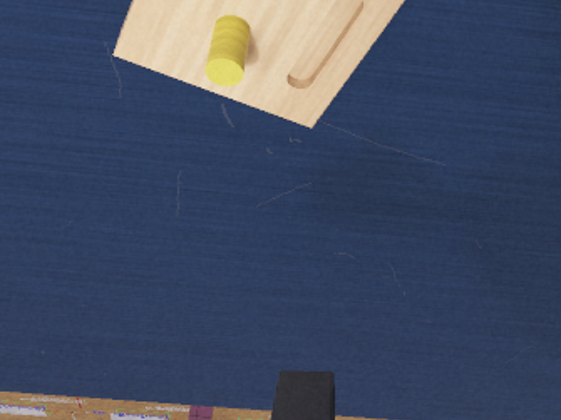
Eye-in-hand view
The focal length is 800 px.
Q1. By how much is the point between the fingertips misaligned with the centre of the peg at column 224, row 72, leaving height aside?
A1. 7cm

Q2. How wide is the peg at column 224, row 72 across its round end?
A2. 1cm

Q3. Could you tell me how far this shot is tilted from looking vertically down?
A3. 54 deg

